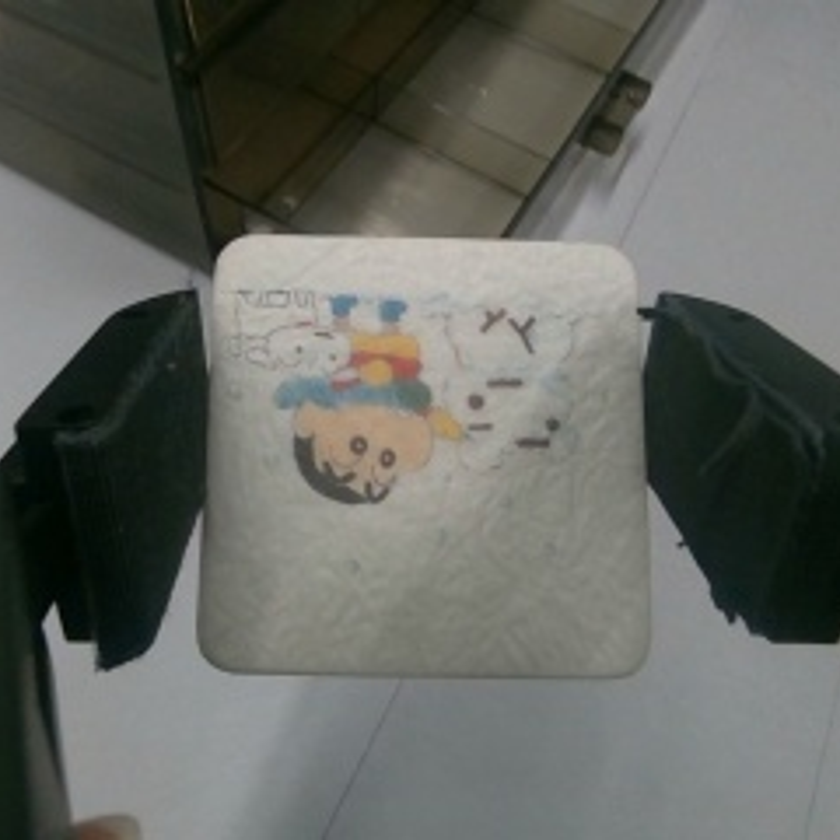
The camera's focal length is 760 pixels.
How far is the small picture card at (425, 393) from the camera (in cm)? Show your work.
Real size ≈ 5.2 cm
Edges: (425, 239), (425, 673)
Size in the image = 673 - 239 = 434 px
Depth = focal length · real size / size in the image = 760 · 5.2 / 434 = 9.1 cm
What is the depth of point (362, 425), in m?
0.090
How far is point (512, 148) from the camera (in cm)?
25.7
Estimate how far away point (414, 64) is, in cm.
26.5
